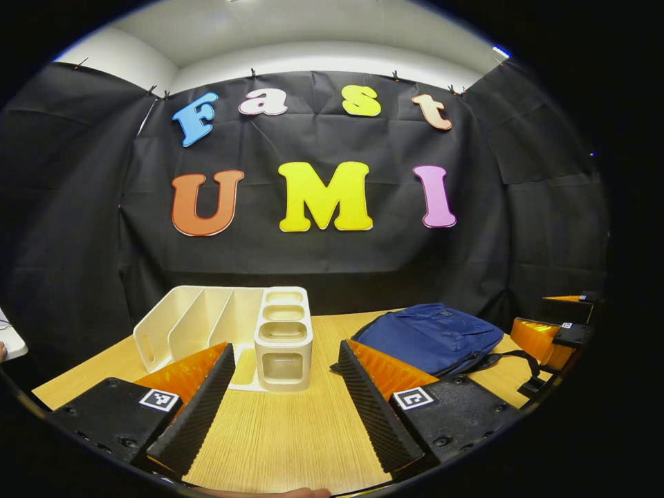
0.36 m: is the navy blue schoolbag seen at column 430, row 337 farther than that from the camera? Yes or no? yes
